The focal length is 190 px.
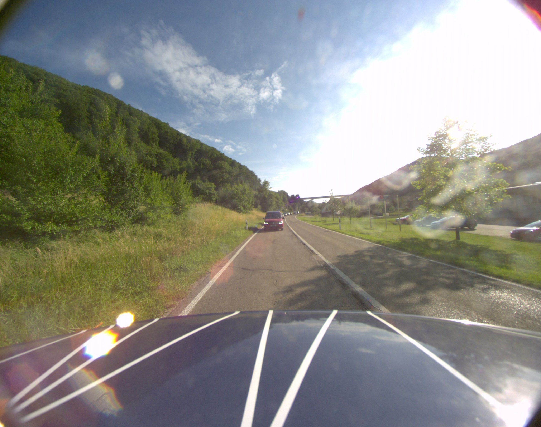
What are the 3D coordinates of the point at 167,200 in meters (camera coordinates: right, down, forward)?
(-7.18, -1.06, 13.09)

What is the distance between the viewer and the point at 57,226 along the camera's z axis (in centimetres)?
627

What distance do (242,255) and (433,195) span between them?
40.2 ft

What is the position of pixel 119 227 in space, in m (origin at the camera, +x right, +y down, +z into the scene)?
(-6.70, 0.52, 8.39)

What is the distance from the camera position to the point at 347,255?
7.06 m

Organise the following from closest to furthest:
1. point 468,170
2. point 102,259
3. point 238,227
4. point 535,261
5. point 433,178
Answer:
point 102,259
point 535,261
point 468,170
point 433,178
point 238,227

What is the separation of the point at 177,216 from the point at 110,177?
258 inches

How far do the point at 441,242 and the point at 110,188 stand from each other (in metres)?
16.9

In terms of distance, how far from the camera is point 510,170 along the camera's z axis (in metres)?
10.0

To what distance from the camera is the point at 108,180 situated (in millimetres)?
9101

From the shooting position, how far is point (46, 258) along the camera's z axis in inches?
208

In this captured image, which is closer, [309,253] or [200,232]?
[309,253]

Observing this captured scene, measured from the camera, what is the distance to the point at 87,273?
4.18 m

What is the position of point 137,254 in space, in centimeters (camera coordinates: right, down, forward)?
(-400, 117, 565)

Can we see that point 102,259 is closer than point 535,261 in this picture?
Yes

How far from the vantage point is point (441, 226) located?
2313cm

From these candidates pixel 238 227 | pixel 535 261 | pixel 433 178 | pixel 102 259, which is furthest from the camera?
pixel 238 227

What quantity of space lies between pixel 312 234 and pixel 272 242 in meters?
3.96

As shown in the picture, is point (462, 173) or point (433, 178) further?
point (433, 178)

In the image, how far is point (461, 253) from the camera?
7.98 meters

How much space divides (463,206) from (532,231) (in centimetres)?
666

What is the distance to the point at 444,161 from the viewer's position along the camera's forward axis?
11.7 meters

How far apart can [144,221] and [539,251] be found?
20.9 meters
